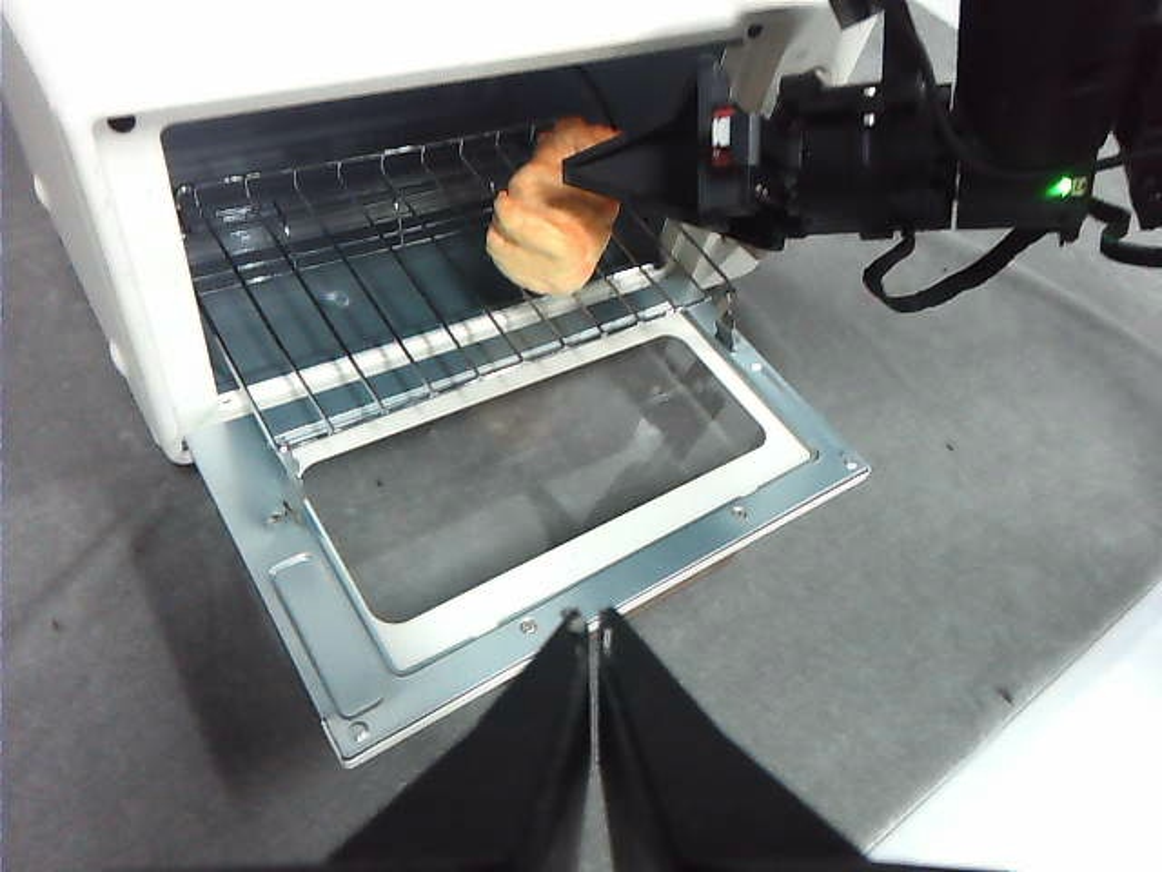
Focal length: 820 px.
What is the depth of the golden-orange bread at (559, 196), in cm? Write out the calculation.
True size ≈ 8.7 cm
Edges: (530, 290), (583, 120)
Size in pixels = √((583 - 530)² + (290 - 120)²) = 178 px
Distance = focal length · true size / size in pixels = 820 · 8.7 / 178 = 40.1 cm
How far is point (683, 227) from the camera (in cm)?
46.0
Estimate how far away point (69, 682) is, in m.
0.327
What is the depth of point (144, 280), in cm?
28.4
